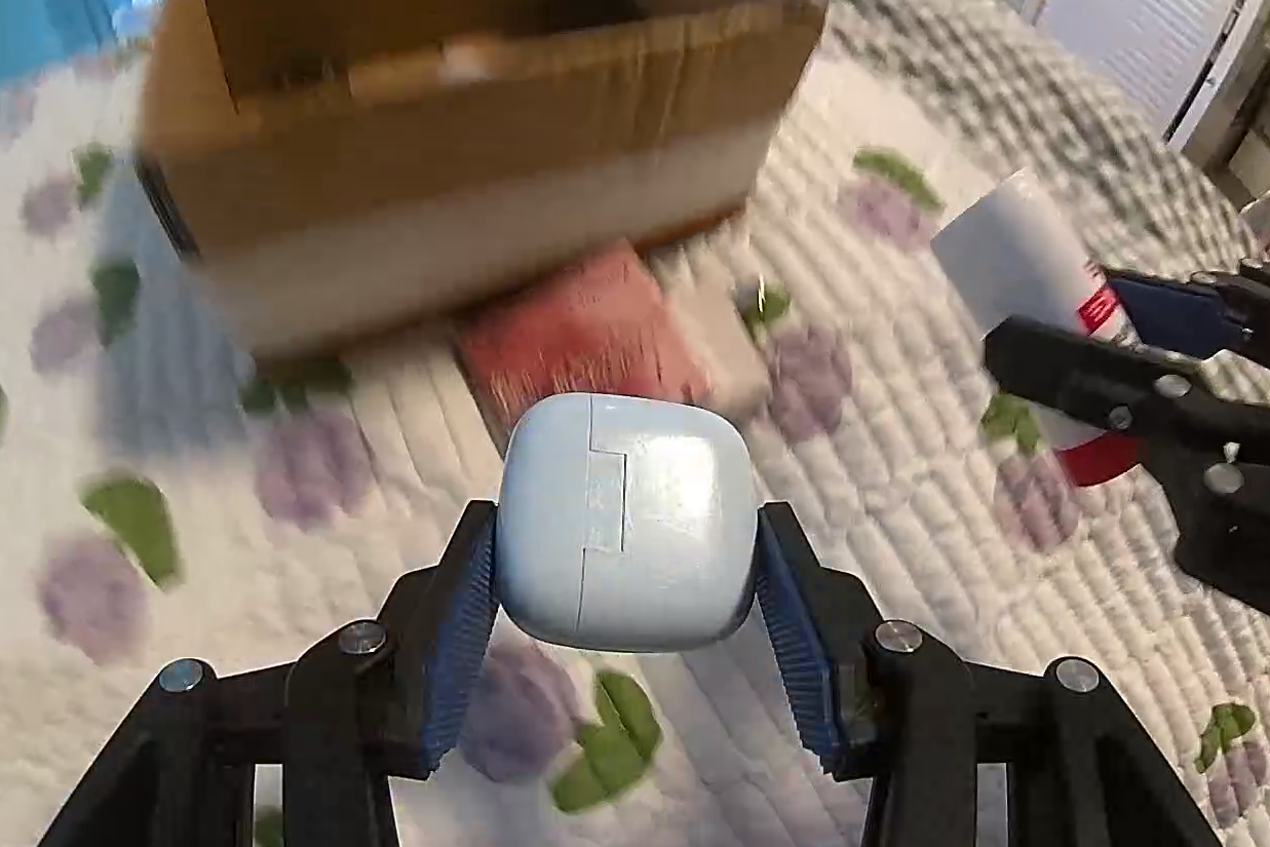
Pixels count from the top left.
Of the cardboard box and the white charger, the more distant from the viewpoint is the cardboard box.
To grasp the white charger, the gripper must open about 0.045 m.
